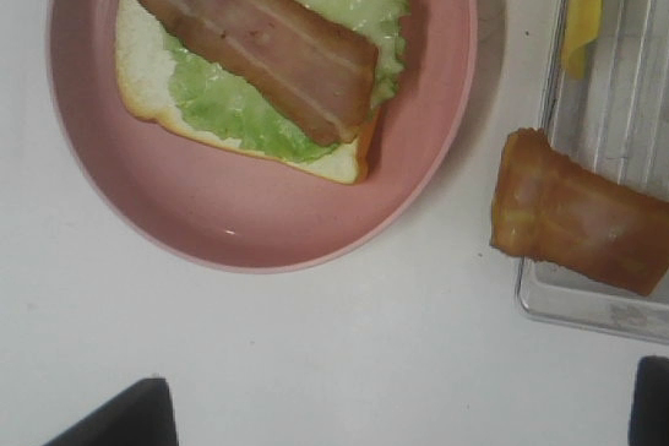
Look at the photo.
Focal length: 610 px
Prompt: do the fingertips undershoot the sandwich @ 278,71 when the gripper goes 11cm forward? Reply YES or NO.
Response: YES

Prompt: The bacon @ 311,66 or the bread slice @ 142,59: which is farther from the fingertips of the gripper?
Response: the bread slice

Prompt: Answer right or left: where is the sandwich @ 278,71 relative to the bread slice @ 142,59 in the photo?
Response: right

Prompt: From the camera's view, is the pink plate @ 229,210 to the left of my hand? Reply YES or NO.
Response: YES

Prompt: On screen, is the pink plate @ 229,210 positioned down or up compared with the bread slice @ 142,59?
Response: down

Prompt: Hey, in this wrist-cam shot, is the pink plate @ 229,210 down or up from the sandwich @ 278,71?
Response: down

